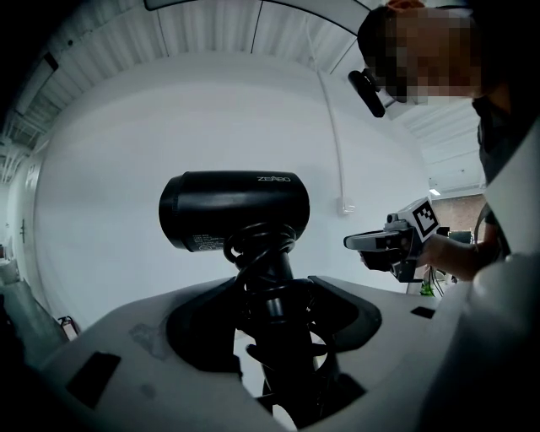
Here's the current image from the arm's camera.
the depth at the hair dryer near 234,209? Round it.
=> 0.10 metres
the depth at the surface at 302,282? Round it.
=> 0.09 metres
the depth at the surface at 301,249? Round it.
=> 0.53 metres
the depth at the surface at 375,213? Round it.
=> 0.64 metres
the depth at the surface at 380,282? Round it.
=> 0.64 metres
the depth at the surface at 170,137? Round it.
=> 0.43 metres
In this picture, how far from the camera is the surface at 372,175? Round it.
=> 0.65 metres
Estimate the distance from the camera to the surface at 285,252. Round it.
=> 0.10 metres
